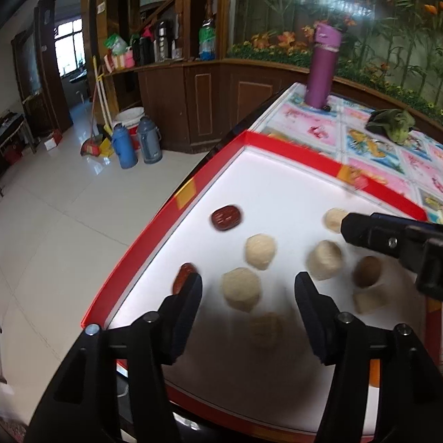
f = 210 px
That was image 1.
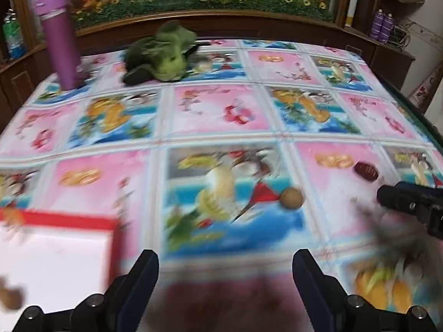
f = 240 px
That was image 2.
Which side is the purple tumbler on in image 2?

left

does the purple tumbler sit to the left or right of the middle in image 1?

right

